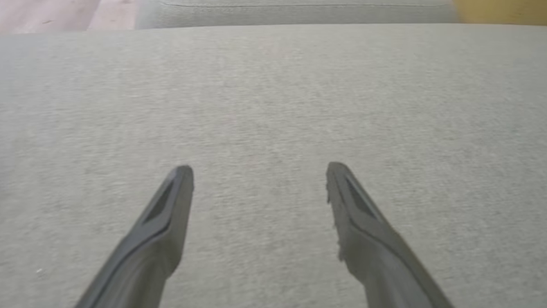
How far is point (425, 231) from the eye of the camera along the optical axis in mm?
166

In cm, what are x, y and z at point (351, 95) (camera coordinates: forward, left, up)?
(24.3, -5.5, 4.2)

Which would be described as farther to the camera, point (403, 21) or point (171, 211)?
point (403, 21)

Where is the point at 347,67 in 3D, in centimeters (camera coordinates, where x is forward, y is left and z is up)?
(27.5, -6.0, 7.0)

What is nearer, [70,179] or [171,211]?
[171,211]

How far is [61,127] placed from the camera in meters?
0.201

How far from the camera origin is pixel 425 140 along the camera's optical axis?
0.695 ft

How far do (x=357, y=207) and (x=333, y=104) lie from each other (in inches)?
6.18

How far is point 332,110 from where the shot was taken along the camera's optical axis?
228 mm

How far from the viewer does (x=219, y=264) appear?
14.7 cm

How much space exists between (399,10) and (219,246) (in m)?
0.535

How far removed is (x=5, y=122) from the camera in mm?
202

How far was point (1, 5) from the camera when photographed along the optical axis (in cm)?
120.5

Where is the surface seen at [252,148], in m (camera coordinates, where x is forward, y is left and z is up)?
(0.197, 0.012, 0.003)

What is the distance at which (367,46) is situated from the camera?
0.313 meters

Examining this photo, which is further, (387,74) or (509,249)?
(387,74)

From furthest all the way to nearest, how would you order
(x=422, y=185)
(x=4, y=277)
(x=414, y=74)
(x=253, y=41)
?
(x=253, y=41), (x=414, y=74), (x=422, y=185), (x=4, y=277)

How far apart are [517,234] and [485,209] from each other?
18 mm

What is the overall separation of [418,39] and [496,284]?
0.837 feet

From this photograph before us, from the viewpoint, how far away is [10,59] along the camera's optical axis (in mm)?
269

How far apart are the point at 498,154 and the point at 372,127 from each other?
0.076 metres

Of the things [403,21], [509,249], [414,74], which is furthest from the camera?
[403,21]

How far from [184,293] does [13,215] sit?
0.094 meters
